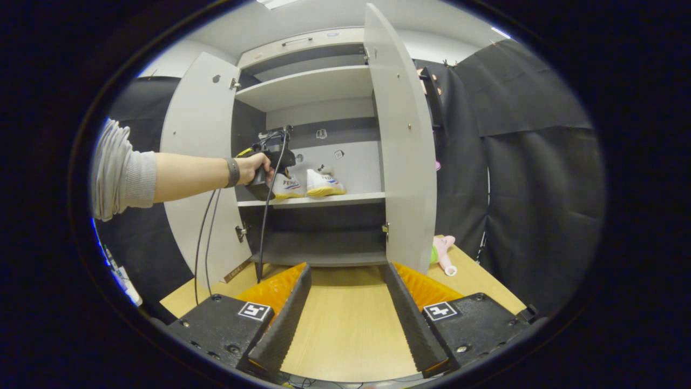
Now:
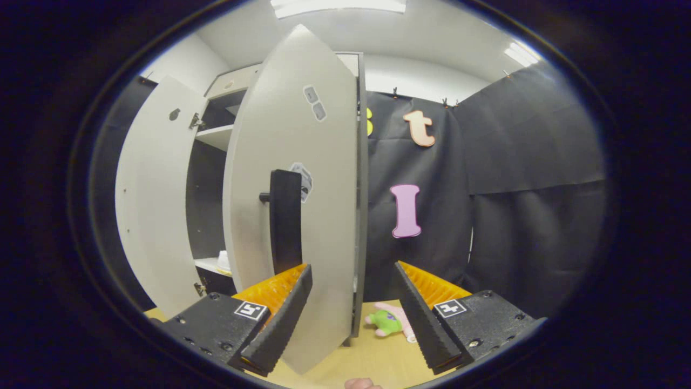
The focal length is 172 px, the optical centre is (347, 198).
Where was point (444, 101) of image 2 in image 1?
[444, 62]
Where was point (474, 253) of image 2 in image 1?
[492, 194]
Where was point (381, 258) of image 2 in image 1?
hidden
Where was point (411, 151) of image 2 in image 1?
hidden
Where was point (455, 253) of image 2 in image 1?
[475, 192]
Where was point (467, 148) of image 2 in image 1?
[472, 98]
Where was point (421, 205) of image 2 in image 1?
[438, 144]
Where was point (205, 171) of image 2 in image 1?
[245, 123]
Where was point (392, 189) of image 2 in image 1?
hidden
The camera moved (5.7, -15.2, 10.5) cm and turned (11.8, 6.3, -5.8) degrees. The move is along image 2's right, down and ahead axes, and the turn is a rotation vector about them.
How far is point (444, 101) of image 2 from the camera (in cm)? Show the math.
Match in image 1: (444, 62)
Lens distortion: too large to triangulate
Estimated depth ≈ 95.2 cm
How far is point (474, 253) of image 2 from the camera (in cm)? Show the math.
Match in image 1: (492, 194)
Lens distortion: too large to triangulate
Estimated depth ≈ 78.7 cm
